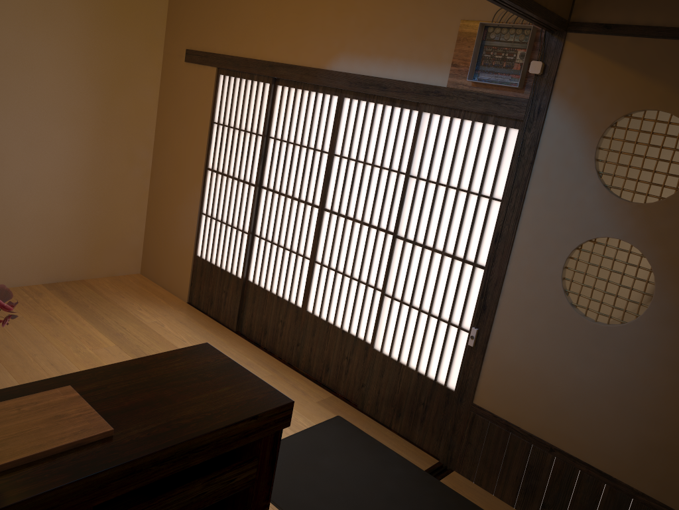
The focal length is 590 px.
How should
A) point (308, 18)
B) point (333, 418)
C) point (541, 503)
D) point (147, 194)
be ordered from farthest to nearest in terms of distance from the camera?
1. point (147, 194)
2. point (308, 18)
3. point (333, 418)
4. point (541, 503)

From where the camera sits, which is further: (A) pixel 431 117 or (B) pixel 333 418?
(B) pixel 333 418

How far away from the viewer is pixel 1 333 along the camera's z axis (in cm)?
400

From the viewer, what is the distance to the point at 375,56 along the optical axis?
3.62 metres

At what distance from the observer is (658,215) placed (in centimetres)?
262

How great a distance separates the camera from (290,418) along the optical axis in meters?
1.93

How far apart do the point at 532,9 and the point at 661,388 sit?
1.78 m

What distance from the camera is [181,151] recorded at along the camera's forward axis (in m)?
5.06

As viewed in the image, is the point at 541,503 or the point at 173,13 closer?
the point at 541,503

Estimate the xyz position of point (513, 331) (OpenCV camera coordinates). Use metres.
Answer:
(0.92, 0.49, 3.11)

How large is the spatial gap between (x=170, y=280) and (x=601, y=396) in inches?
147

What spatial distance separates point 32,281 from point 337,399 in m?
2.80

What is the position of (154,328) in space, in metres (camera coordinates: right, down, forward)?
(-1.42, 0.69, 4.51)

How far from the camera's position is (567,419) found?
295 cm

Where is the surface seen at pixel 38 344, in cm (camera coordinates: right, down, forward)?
(-202, 71, 396)

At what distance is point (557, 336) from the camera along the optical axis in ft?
9.69

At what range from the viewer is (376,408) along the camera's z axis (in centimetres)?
378

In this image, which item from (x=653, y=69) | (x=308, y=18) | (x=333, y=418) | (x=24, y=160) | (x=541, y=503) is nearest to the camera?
(x=653, y=69)

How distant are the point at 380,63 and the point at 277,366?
87.4 inches

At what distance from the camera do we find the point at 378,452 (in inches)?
135

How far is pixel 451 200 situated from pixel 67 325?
10.7 ft

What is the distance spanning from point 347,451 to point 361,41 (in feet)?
8.13
